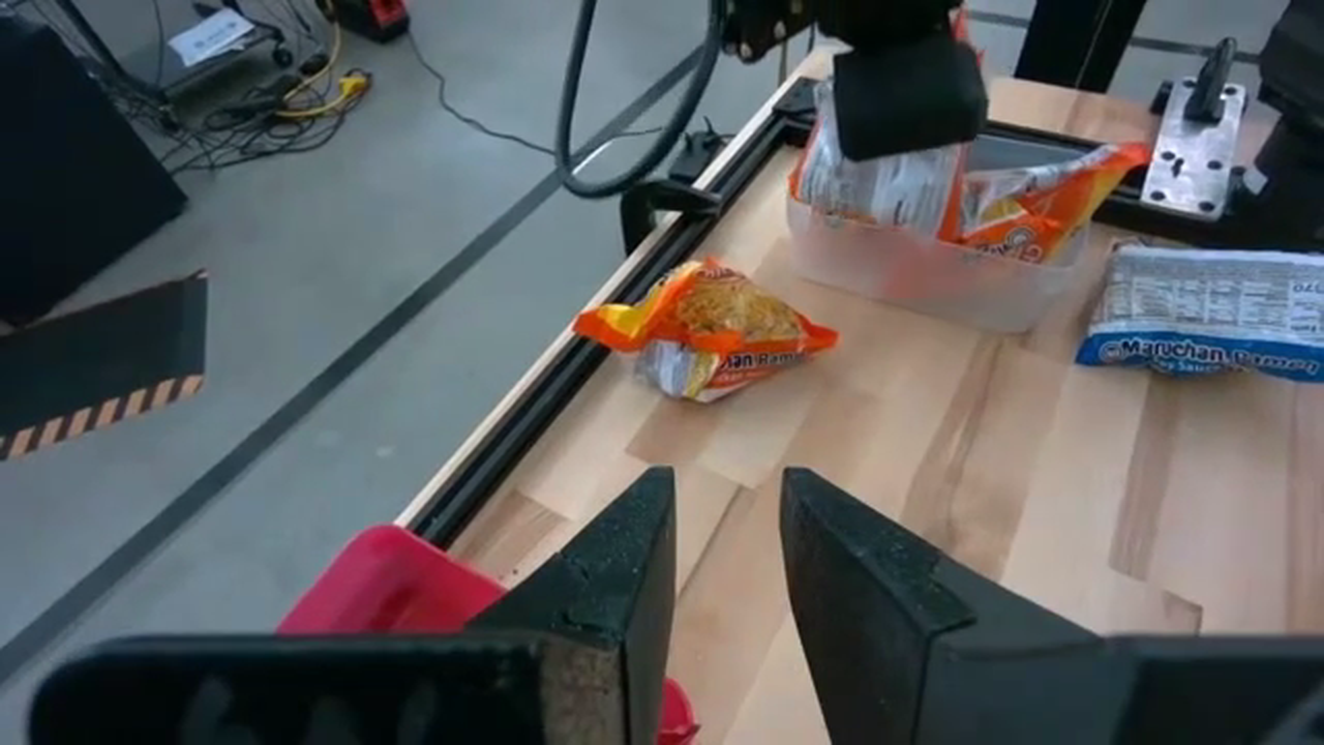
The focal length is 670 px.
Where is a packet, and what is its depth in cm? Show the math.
Location: (714, 334)
Endpoints: (676, 269), (732, 389)
Size in the image = √((732 - 676)² + (389 - 269)²) = 132 px
True size ≈ 8.1 cm
Depth = focal length × true size / size in the image = 670 × 8.1 / 132 = 41.1 cm
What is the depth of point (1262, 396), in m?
0.40
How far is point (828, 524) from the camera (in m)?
0.08
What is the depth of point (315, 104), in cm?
261.0
